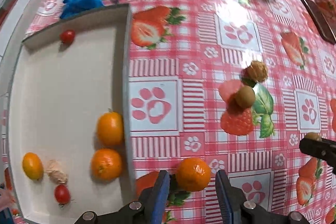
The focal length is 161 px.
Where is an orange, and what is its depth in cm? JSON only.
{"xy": [192, 173], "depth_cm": 15.7}
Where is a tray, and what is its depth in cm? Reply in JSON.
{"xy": [126, 61], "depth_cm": 15.8}
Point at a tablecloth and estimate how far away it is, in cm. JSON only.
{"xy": [247, 35], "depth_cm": 21.1}
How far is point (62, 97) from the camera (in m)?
0.162
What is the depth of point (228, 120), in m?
0.199
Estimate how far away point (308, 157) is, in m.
0.218
